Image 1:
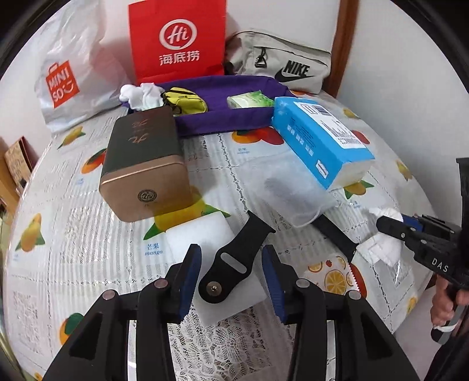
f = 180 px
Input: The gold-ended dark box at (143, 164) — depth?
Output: 5.1 in.
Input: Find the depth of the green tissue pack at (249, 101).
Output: 10.9 in.
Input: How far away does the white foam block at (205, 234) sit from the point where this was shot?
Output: 5.1 in.
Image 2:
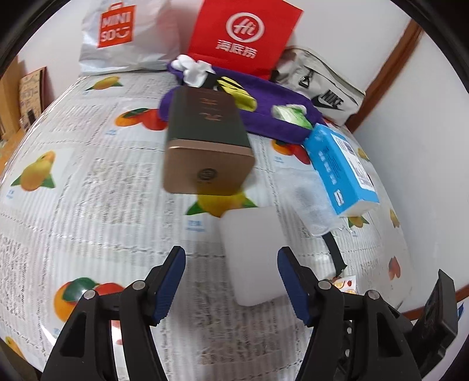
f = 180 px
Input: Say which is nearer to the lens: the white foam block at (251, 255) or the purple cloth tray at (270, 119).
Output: The white foam block.
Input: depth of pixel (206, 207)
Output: 7.1 in.
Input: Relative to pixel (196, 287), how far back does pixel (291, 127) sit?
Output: 5.3 in.
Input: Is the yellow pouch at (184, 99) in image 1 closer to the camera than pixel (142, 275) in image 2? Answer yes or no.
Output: No.
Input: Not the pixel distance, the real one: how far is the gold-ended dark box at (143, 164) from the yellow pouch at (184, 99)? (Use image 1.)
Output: 6.5 in.
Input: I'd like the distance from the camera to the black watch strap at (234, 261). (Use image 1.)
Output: 4.7 in.
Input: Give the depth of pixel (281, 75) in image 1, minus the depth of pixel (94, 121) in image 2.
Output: 8.2 in.
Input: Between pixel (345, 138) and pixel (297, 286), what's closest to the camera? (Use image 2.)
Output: Pixel (297, 286).
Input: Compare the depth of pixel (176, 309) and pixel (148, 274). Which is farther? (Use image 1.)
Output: Pixel (148, 274).
